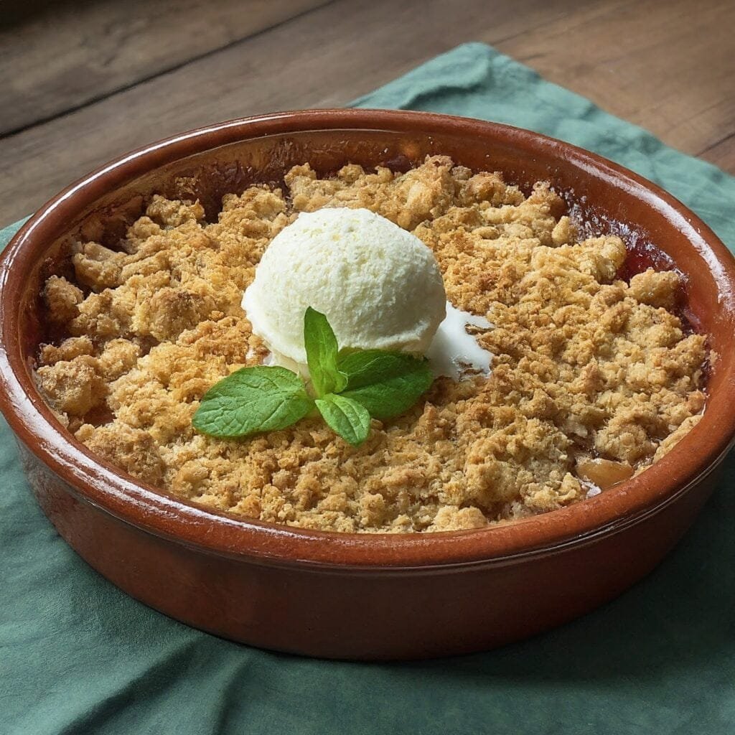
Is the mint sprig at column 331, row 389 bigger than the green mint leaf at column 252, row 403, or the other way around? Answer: mint sprig
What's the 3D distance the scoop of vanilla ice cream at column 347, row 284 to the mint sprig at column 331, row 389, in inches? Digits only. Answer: 1.2
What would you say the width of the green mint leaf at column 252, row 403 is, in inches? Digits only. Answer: 0.7
